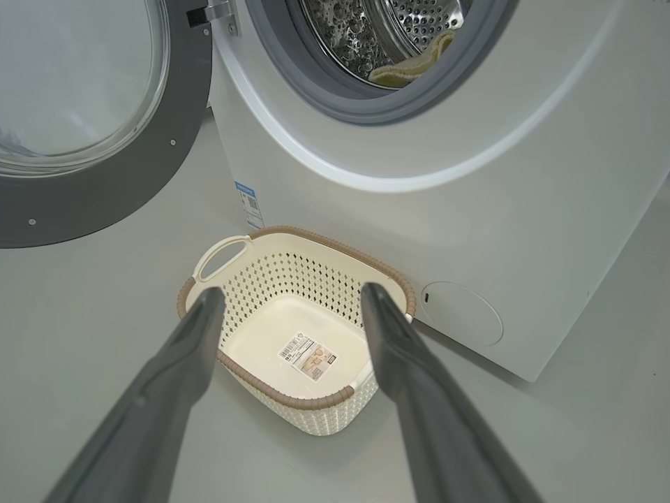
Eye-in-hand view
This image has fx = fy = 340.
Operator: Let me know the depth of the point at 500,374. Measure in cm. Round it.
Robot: 50 centimeters
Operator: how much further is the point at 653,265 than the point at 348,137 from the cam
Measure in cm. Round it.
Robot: 19 centimeters
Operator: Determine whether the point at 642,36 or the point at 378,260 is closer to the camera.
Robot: the point at 642,36
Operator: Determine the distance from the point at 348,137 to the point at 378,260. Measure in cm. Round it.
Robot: 18 centimeters
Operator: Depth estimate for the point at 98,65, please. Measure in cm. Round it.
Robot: 37 centimeters
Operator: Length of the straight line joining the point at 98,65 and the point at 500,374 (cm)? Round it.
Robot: 64 centimeters
